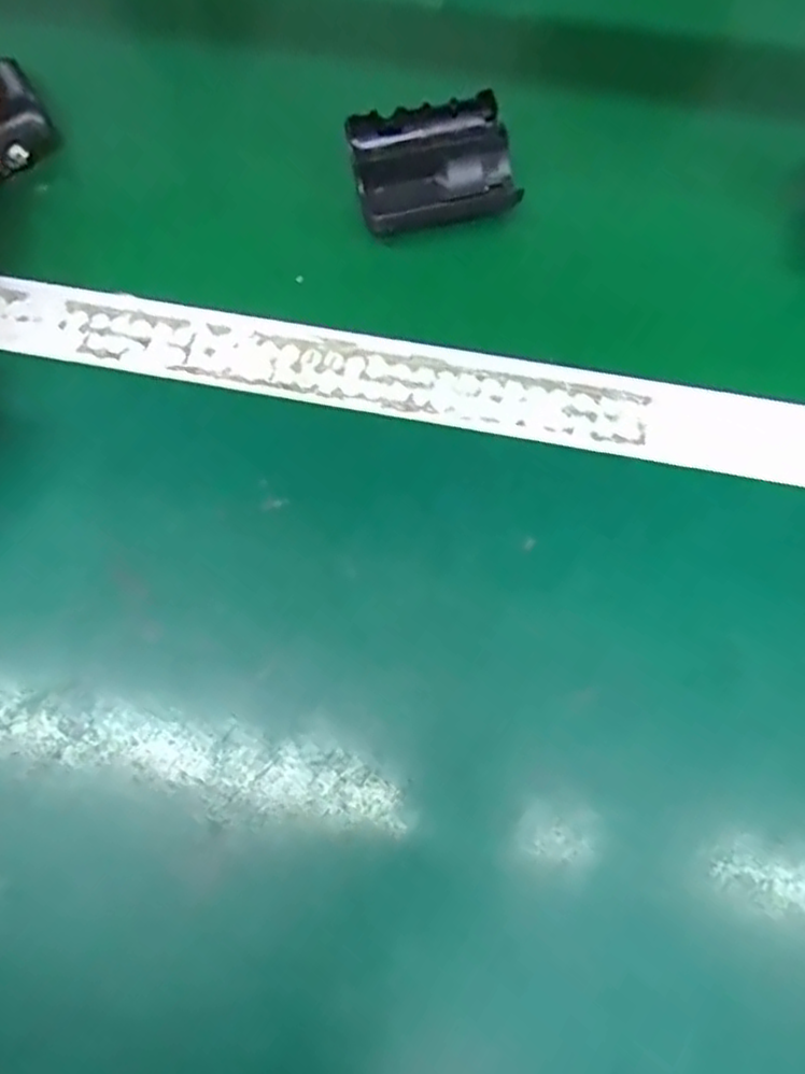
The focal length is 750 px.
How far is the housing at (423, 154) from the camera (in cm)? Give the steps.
Opposite edges: (355, 179), (509, 147)
True size ≈ 8.1 cm
Apparent size = √((509 − 355)² + (179 − 147)²) = 157 px
Depth = focal length × true size / apparent size = 750 × 8.1 / 157 = 38.7 cm
